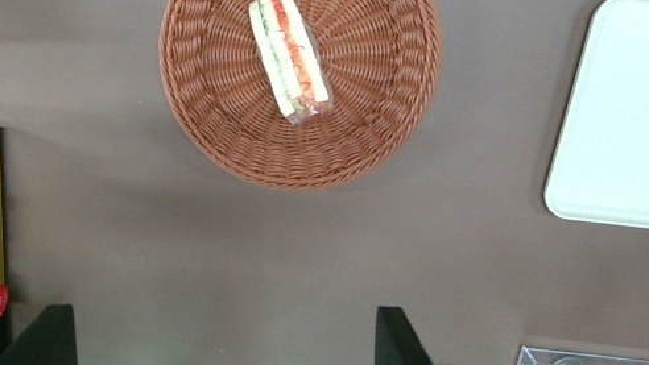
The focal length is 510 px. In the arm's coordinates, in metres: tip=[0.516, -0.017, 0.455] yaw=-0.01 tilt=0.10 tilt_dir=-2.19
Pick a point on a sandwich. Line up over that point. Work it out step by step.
Sandwich: pixel (289, 56)
Going straight down, the gripper lands at: (275, 102)
Gap right in the image ≈ 0.016 m
Gap up in the image ≈ 0.058 m
Image right, in the arm's axes = (cos(yaw), sin(yaw)) = (cos(-0.01), sin(-0.01)) = (1.000, -0.010)
Image up, in the arm's axes = (-sin(yaw), cos(yaw)) = (0.010, 1.000)
Move = gap right * image right + gap up * image up = 0.016 * (1.000, -0.010) + 0.058 * (0.010, 1.000) = (0.017, 0.058) m
Target = tip + move = (0.516, -0.017) + (0.017, 0.058) = (0.533, 0.041) m
Length of the move = sqrt(0.017^2 + 0.058^2) = 0.060 m
Lined up to begin with (within 0.02 m)? 0.060 >= 0.02, so no
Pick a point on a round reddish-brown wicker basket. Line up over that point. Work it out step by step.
Round reddish-brown wicker basket: pixel (199, 91)
Going straight down, the gripper lands at: (275, 102)
Gap right in the image ≈ -0.086 m
Gap up in the image ≈ 0.014 m
Image right, in the arm's axes = (cos(yaw), sin(yaw)) = (cos(-0.01), sin(-0.01)) = (1.000, -0.010)
Image up, in the arm's axes = (-sin(yaw), cos(yaw)) = (0.010, 1.000)
Move = gap right * image right + gap up * image up = -0.086 * (1.000, -0.010) + 0.014 * (0.010, 1.000) = (-0.086, 0.015) m
Target = tip + move = (0.516, -0.017) + (-0.086, 0.015) = (0.430, -0.002) m
Length of the move = sqrt((-0.086)^2 + 0.015^2) = 0.087 m
Lined up to begin with (within 0.02 m)? 0.087 >= 0.02, so no
